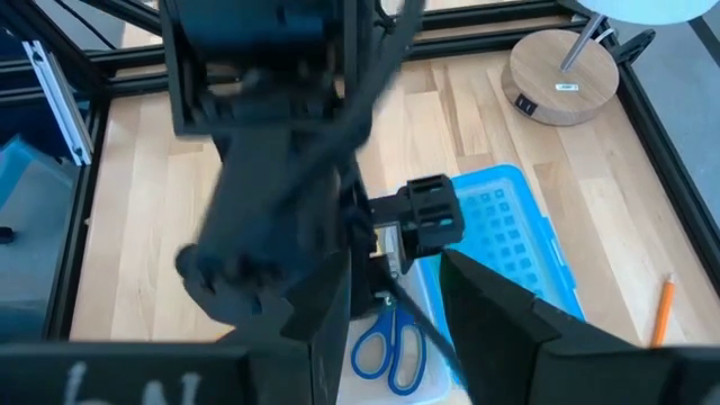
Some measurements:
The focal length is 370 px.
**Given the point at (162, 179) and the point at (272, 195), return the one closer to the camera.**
The point at (272, 195)

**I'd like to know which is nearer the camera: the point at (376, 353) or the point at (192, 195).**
The point at (376, 353)

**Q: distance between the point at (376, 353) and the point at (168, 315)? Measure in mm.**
239 mm

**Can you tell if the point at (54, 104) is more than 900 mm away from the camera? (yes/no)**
No

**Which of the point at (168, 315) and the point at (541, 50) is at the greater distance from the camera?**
The point at (541, 50)

